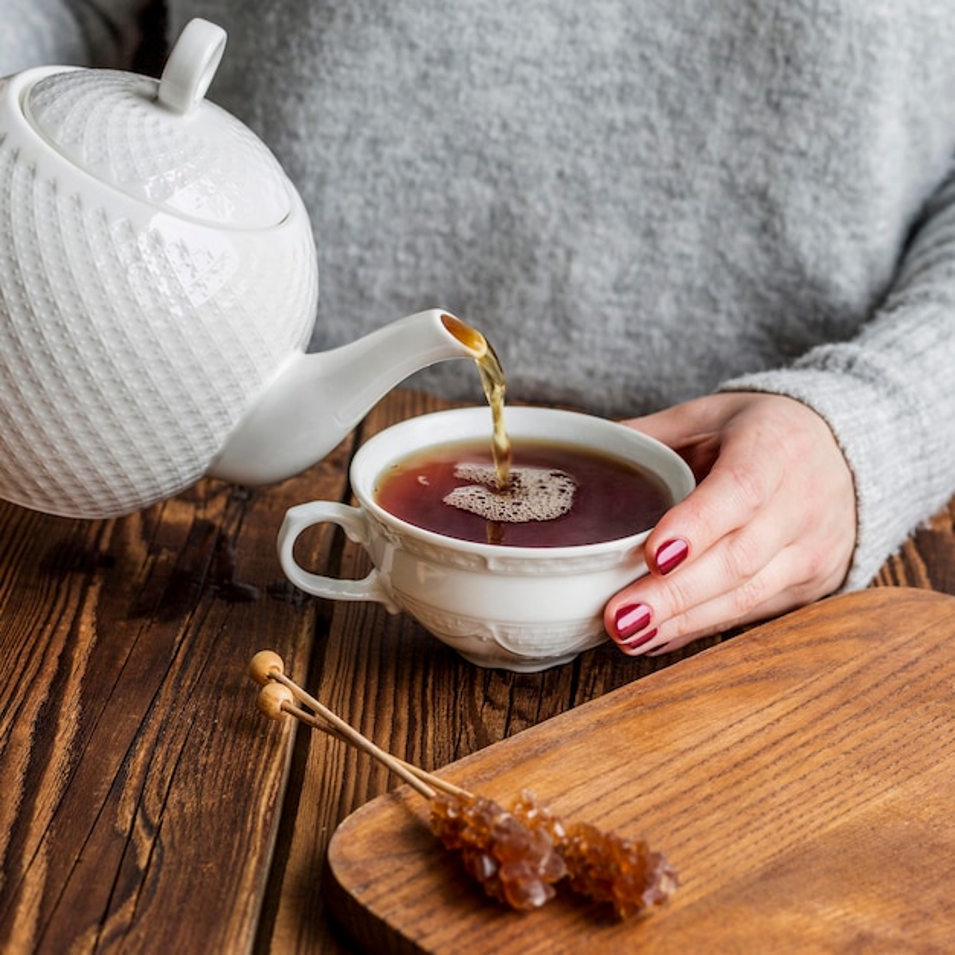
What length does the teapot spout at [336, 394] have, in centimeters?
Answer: 9.2 cm
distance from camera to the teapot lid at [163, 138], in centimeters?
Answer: 56.3 cm
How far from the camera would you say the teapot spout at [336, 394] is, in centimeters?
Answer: 58.8 cm
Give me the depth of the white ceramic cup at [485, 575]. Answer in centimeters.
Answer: 54.7 cm
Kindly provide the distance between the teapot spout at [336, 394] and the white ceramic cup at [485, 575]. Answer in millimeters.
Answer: 82 mm
